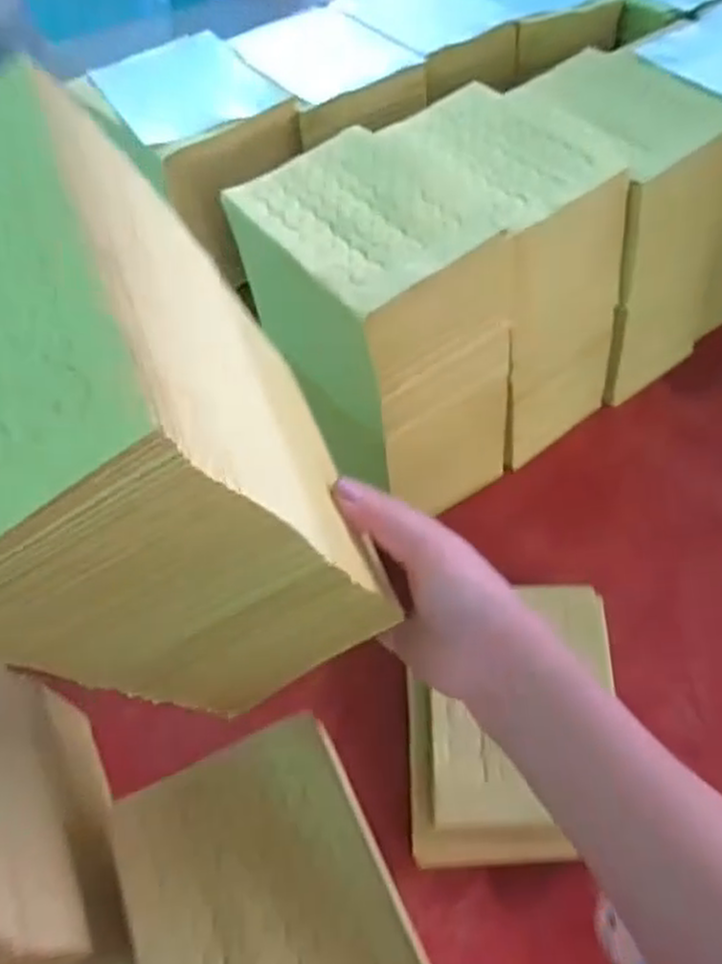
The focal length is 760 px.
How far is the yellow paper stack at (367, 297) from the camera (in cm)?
56.7
